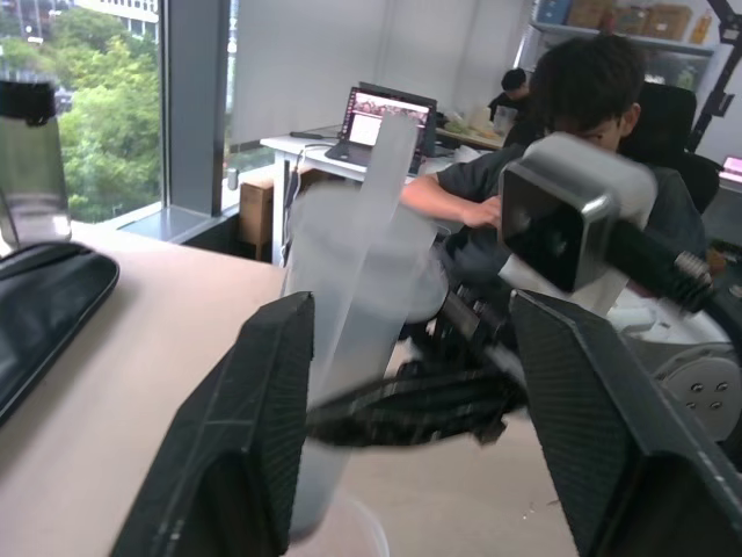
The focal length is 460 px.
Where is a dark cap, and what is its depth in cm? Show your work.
Location: (24, 101)
Edge pixels: (27, 82), (27, 123)
Size in the image = 123 - 82 = 41 px
Actual size ≈ 4.0 cm
Distance from the camera = focal length × actual size / size in the image = 460 × 4.0 / 41 = 44.9 cm
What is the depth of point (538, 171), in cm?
15.7
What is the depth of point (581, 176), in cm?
14.7
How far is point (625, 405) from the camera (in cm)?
6.2
